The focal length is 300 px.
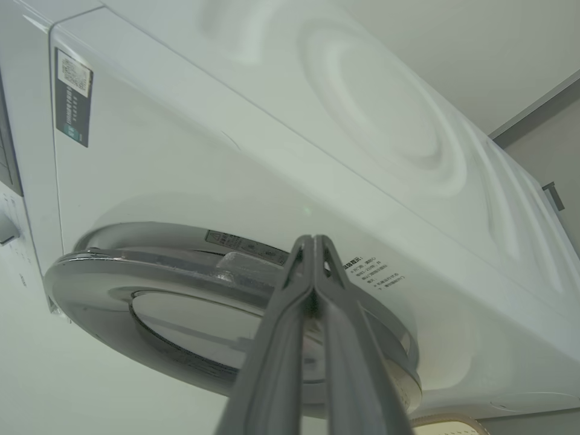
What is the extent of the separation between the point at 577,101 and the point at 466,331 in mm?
658

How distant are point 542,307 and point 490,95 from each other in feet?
1.74

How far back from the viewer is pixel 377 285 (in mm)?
228

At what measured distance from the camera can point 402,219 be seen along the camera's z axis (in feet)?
0.71

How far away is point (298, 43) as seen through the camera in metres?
0.26

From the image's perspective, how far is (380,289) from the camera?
9.12 inches

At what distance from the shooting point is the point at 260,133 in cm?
17.9

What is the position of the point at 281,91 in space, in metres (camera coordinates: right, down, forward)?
(-0.005, -0.087, 0.210)

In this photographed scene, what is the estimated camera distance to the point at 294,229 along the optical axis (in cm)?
19.9

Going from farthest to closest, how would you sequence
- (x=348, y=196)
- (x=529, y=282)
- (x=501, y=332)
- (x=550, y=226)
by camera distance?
(x=550, y=226), (x=529, y=282), (x=501, y=332), (x=348, y=196)

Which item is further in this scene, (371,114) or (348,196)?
(371,114)

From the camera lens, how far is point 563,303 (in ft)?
1.06

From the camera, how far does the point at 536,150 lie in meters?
0.72

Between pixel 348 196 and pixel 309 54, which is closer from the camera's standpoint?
pixel 348 196

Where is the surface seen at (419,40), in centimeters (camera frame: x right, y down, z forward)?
(26.2, -35.8, 60.4)

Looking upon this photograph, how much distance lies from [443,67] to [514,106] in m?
0.18

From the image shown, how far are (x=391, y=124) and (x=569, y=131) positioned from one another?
70.4cm

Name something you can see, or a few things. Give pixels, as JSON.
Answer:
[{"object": "door", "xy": [157, 266]}]
